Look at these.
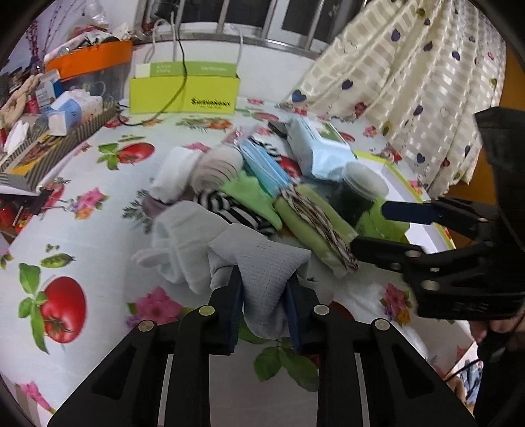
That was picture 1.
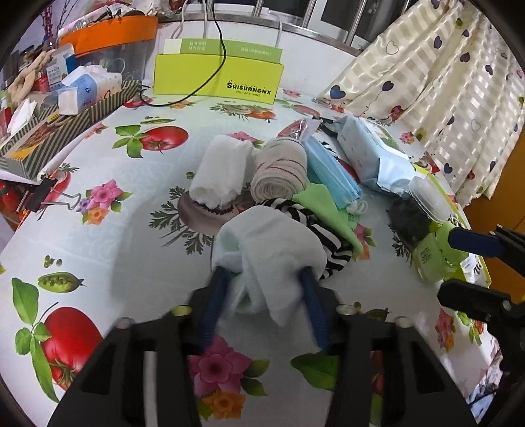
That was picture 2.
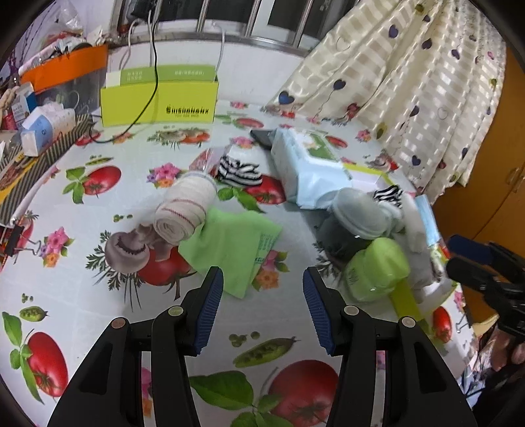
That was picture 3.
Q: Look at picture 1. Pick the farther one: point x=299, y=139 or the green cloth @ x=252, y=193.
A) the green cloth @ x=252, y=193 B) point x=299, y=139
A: B
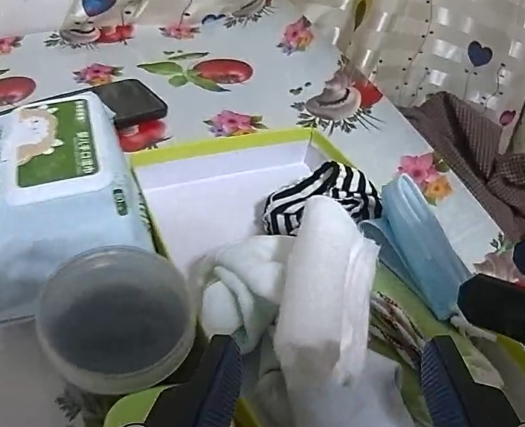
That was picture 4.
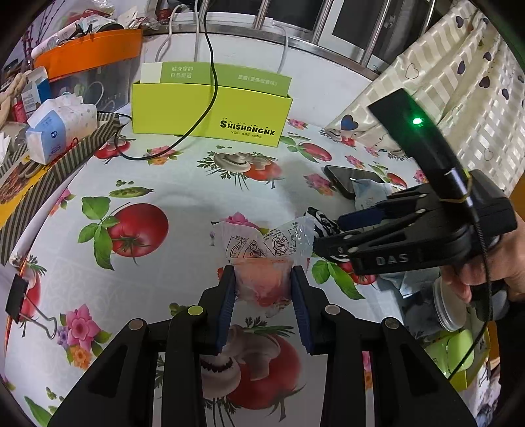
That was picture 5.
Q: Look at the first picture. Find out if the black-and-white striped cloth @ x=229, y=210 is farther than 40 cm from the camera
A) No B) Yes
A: A
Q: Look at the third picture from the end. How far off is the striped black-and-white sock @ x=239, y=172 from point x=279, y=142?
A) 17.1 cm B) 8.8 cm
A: B
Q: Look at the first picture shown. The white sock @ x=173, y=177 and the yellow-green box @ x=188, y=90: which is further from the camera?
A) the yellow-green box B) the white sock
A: A
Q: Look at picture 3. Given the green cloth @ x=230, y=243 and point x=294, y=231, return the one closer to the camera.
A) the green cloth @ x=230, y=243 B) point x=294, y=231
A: A
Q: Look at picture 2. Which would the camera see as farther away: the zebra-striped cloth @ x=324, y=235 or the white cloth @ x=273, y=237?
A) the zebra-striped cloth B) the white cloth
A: A
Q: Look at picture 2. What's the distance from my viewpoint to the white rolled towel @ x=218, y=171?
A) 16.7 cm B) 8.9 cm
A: A
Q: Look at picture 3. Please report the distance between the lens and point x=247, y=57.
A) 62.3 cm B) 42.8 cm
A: B
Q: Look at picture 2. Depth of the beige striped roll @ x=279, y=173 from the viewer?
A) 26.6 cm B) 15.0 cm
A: B
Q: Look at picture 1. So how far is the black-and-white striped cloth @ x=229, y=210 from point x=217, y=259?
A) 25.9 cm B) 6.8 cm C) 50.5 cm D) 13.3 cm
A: B
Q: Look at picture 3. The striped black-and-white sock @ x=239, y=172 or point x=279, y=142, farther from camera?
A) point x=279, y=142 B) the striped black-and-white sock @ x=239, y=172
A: A
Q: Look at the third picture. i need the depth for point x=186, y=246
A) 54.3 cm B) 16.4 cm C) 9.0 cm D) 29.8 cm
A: B
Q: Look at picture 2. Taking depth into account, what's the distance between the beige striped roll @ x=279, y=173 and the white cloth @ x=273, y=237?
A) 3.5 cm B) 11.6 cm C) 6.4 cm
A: C
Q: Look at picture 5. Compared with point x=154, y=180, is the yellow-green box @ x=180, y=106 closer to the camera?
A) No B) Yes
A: A
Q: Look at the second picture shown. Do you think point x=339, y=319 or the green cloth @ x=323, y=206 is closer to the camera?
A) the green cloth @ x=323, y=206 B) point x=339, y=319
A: B
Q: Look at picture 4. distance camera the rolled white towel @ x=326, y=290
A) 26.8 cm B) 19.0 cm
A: B
